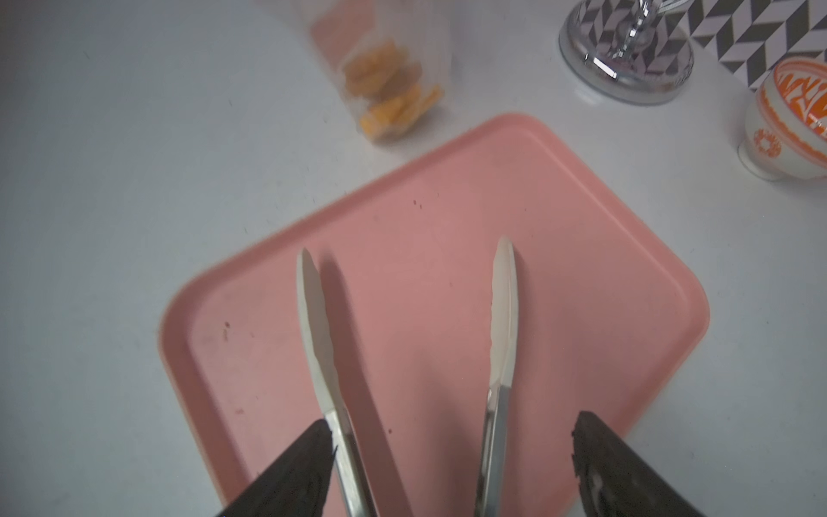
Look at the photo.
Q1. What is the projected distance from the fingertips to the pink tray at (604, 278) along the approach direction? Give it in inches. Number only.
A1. 5.3

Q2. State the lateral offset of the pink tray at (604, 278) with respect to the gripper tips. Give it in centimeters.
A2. right 12.8

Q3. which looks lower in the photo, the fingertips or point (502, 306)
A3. the fingertips

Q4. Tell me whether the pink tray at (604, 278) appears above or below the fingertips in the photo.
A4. above

